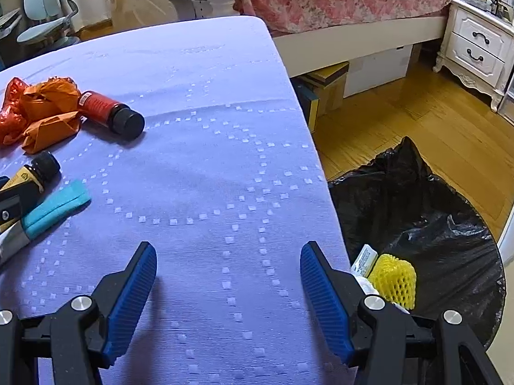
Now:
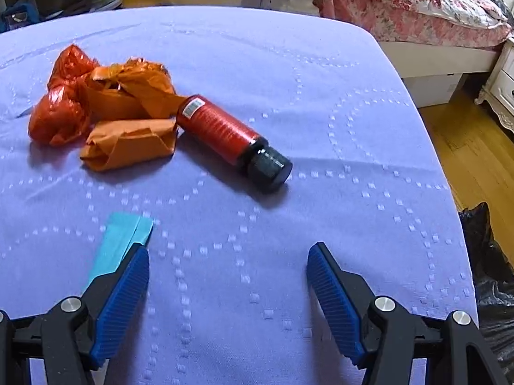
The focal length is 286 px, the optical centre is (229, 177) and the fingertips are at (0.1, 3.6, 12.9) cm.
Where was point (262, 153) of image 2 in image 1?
[119, 112]
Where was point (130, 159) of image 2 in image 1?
[50, 140]
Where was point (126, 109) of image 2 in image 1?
[48, 110]
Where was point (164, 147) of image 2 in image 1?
[70, 129]
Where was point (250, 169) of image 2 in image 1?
[114, 125]
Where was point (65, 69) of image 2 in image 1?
[11, 95]
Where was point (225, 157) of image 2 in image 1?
[103, 123]
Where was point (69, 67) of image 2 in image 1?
[13, 92]
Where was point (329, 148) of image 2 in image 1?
[183, 104]
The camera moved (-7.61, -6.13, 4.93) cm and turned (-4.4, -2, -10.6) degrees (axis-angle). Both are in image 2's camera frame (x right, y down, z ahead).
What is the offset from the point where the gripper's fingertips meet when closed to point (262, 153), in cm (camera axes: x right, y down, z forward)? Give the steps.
In image 1: (119, 112)
Lens distortion: too large to triangulate
Depth ≈ 13.7 cm
Right of the camera = (x − centre x) × depth / focal length = (262 − 229) × 13.7 / 286 = 1.6 cm
Down from the camera = (y − centre y) × depth / focal length = (153 − 177) × 13.7 / 286 = -1.1 cm
From the fingertips = (right, down, depth) − fingertips = (1.6, -1.1, 13.7) − (0.1, 3.6, 12.9) = (1.5, -4.7, 0.8) cm
Would closing now pinch that exact spot? no
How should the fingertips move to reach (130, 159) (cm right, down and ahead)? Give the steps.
In image 1: (50, 140)
Lens distortion: too large to triangulate
Depth ≈ 15.0 cm
Right of the camera ≈ -5.4 cm
Down from the camera ≈ -1.0 cm
From the fingertips = (right, down, depth) − fingertips = (-5.4, -1.0, 15.0) − (0.1, 3.6, 12.9) = (-5.5, -4.6, 2.1) cm
Would closing now pinch that exact spot? no
